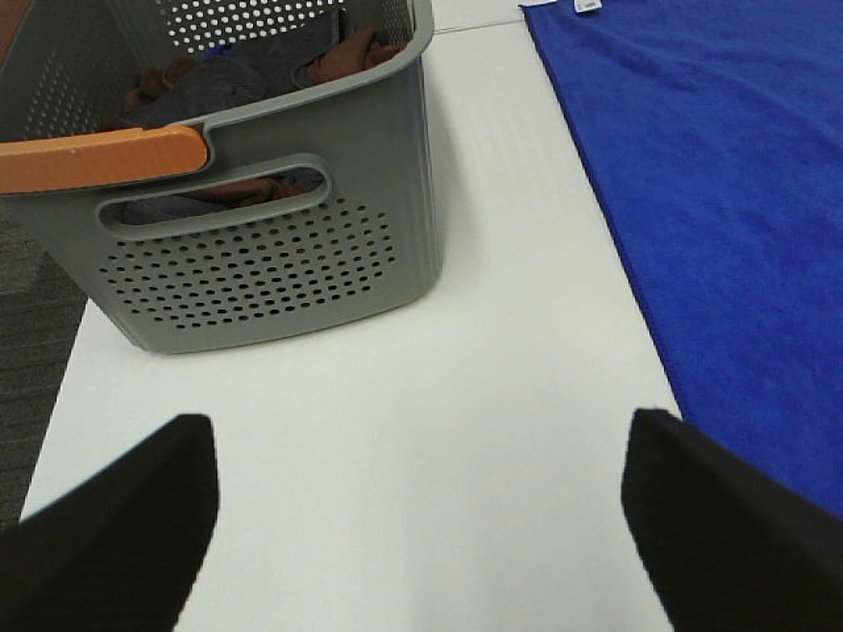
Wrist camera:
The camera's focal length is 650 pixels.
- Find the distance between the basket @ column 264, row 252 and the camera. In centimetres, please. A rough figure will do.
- Around 38 centimetres
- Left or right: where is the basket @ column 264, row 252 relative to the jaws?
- Left
